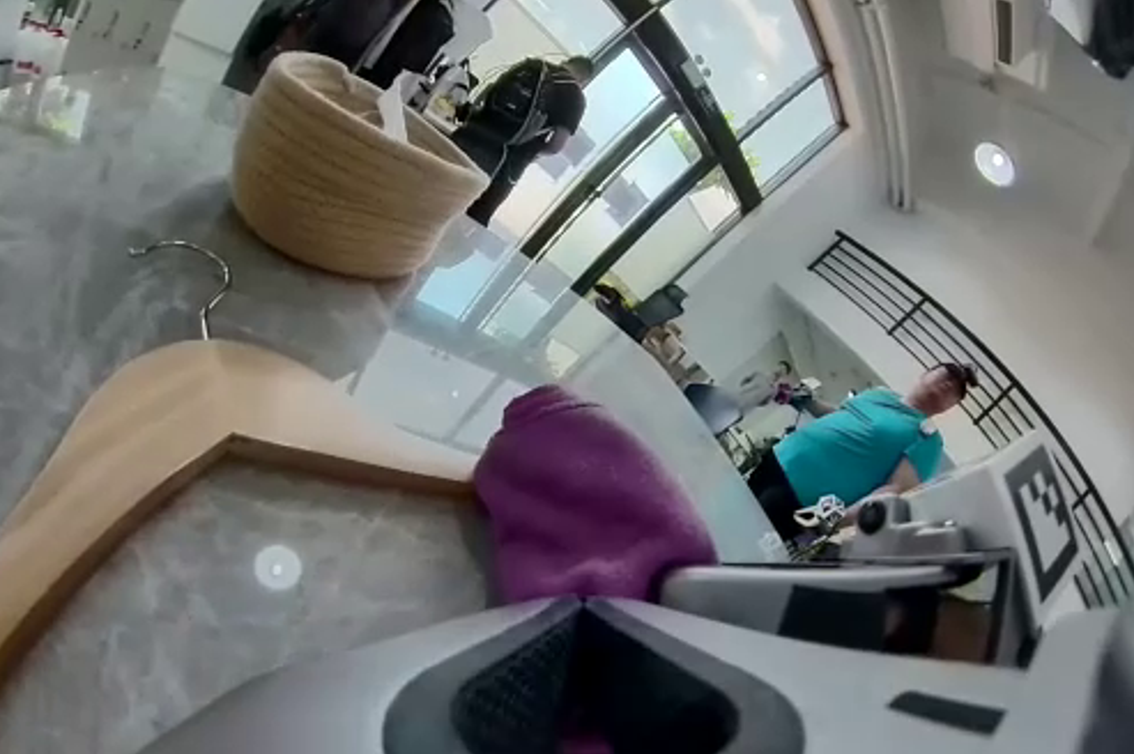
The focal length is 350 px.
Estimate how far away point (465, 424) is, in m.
0.19
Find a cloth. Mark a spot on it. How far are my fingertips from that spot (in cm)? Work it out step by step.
Where the fingertips would meet: at (598, 585), depth: about 11.0 cm
Cloth: at (585, 506), depth: about 13.4 cm
Ahead = object depth - fingertip depth = 13.4 - 11.0 = 2.4 cm
Right of the fingertips: about -0.4 cm
Down from the fingertips: about -2.2 cm
Total distance = sqrt(ahead^2 + right^2 + down^2) = sqrt(2.4^2 + (-0.4)^2 + (-2.2)^2) = 3.3 cm
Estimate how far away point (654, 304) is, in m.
3.44
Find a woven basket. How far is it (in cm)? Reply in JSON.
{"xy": [350, 201], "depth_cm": 14.5}
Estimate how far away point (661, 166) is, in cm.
305.9
